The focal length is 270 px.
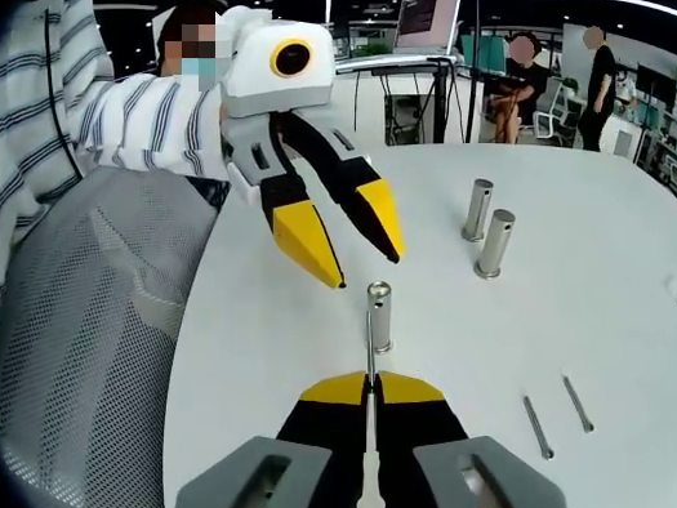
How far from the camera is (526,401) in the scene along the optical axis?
13.5cm

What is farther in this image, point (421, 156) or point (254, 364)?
point (421, 156)

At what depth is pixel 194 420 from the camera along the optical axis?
15.2cm

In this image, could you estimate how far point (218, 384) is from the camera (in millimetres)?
176

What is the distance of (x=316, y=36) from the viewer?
12.7 cm

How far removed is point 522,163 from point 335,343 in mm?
473

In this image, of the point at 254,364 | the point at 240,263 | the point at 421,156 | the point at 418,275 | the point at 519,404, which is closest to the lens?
the point at 519,404

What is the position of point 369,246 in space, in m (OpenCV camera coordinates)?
(0.031, -0.007, 0.274)

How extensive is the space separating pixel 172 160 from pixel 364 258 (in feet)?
0.735

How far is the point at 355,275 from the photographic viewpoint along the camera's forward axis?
0.812ft

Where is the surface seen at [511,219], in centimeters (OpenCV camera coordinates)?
(13.6, -2.7, 18.4)

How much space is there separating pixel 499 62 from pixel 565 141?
217.2 centimetres

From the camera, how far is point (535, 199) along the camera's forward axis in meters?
0.315

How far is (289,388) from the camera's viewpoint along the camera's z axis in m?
0.172

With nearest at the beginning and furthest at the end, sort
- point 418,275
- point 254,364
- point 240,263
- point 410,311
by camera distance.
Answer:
point 254,364
point 410,311
point 418,275
point 240,263

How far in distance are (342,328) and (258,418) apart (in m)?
0.094

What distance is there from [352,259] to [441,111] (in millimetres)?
641

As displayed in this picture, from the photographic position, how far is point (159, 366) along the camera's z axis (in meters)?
0.205

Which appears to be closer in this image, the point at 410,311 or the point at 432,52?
the point at 410,311

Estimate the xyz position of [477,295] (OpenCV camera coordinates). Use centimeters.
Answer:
(11.9, 3.6, 21.1)

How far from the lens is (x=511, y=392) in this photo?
14.4cm

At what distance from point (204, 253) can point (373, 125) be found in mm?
1725

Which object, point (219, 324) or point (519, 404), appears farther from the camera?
point (219, 324)
